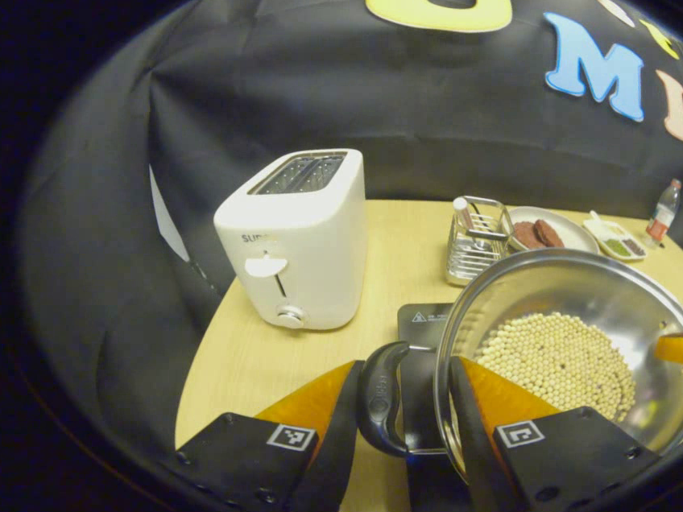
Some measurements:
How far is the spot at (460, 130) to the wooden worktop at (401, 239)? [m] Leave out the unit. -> 0.302
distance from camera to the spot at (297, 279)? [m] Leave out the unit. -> 0.277
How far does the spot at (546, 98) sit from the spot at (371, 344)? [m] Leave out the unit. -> 0.673
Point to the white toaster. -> (296, 239)
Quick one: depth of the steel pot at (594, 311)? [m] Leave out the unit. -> 0.166
